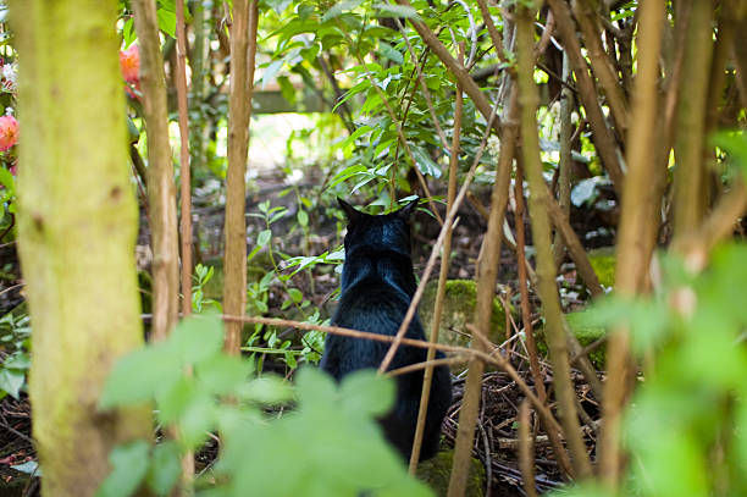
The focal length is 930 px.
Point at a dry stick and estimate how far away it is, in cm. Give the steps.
Position in the image: (443, 271)
Endpoints: (414, 473), (461, 44)
Size in the image = √((461 − 414)² + (473 − 44)²) = 432 px
Actual size ≈ 60.3 cm
Depth = focal length × actual size ÷ size in the image = 930 × 60.3 ÷ 432 = 129.8 cm
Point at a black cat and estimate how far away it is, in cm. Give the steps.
Position in the image: (386, 314)
Endpoints: (344, 202), (420, 458)
Size in the image = √((420 − 344)² + (458 − 202)²) = 267 px
Actual size ≈ 48.1 cm
Depth = focal length × actual size ÷ size in the image = 930 × 48.1 ÷ 267 = 167.5 cm
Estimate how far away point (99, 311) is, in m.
1.055
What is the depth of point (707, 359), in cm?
86.6
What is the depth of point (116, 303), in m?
1.064
